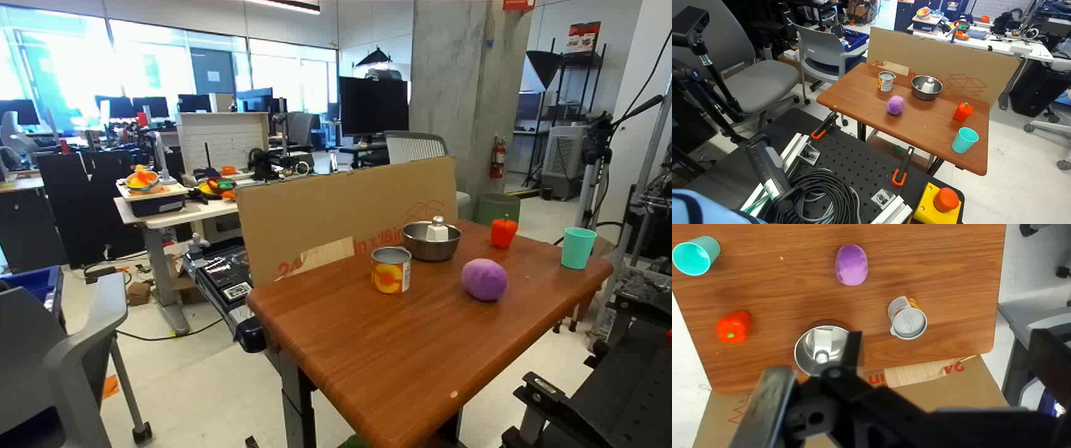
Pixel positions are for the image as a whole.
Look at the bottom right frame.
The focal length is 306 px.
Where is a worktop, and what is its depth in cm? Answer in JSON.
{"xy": [951, 242], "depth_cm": 55.9}
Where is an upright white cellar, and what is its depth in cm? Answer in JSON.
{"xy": [822, 341], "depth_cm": 55.4}
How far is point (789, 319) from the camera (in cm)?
57.5
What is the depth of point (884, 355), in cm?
64.5
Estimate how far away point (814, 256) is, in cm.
53.0
